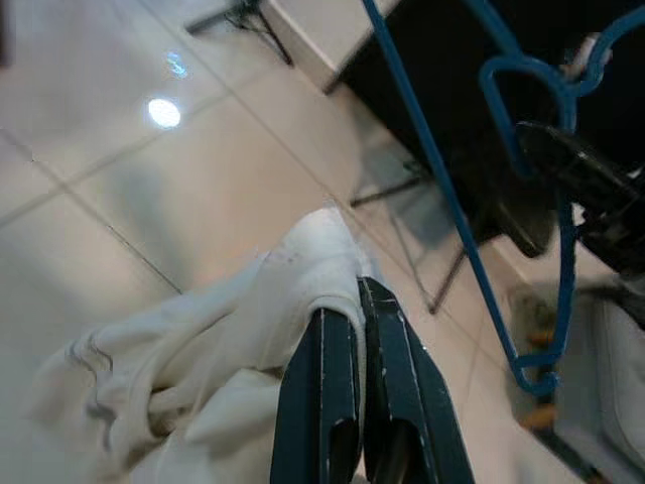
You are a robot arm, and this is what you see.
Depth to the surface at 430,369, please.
Estimated at 7.7 cm.
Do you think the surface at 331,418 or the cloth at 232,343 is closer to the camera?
Pretty sure it's the surface at 331,418.
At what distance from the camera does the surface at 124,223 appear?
I'd estimate 84.4 cm.
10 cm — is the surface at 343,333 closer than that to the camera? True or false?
true
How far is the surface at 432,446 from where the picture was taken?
Approximately 6.4 cm.
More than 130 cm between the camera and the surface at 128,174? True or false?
false
